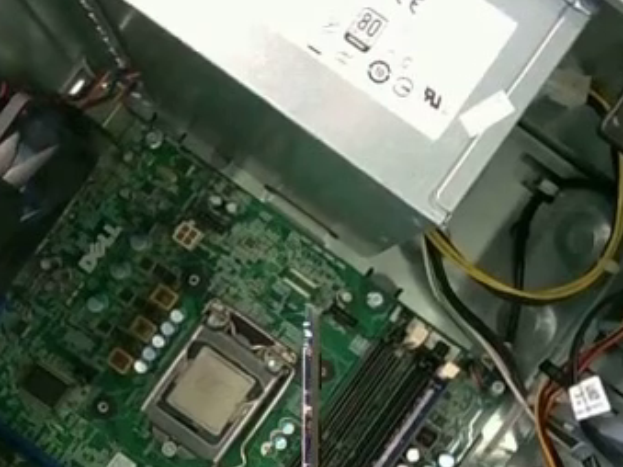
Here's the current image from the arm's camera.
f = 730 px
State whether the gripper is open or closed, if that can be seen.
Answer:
It isn't clear from the photo, as no pair of gripper fingers can be plainly made out.
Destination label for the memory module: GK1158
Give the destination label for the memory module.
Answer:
GK1158
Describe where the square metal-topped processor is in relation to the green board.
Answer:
The processor sits in a socket on the green board.
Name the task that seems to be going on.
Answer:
Assembling or servicing a desktop computer
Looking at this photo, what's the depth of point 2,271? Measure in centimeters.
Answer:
28.8
